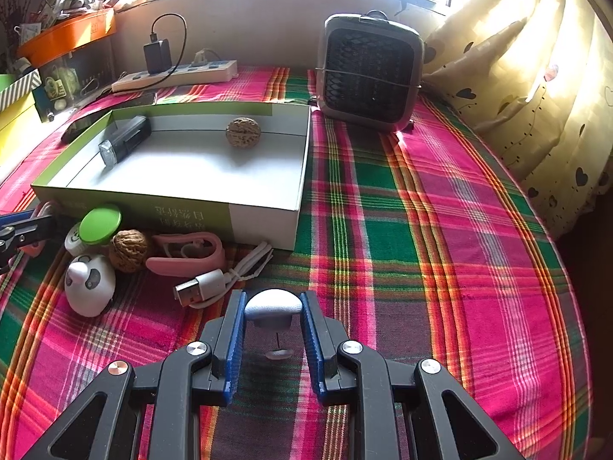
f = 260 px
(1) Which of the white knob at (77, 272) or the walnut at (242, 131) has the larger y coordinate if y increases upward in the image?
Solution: The walnut.
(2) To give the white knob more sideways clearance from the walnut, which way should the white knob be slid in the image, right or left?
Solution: Left.
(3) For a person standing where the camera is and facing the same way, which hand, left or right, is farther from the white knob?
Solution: Right.
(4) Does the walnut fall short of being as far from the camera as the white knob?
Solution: No.
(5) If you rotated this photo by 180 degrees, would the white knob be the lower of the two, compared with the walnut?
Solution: No.
